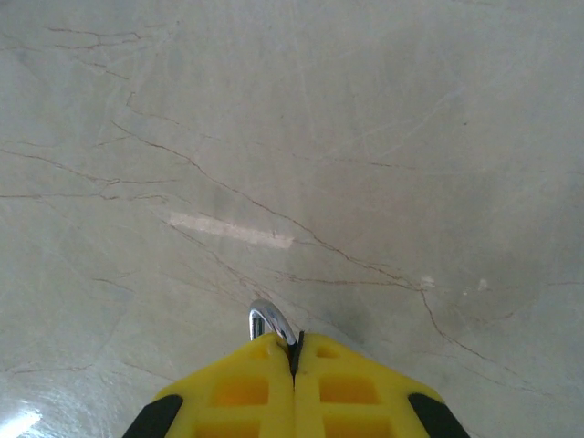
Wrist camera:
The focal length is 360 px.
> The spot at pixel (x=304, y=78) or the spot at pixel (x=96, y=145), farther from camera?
the spot at pixel (x=96, y=145)
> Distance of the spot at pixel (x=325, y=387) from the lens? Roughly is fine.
72 mm
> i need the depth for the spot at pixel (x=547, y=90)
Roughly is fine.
78 mm
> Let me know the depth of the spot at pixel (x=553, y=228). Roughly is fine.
87 mm
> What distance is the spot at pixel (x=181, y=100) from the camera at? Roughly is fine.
102 mm
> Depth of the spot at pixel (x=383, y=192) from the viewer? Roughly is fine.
95 mm
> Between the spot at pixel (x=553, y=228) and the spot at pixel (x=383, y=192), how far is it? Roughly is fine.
42 mm
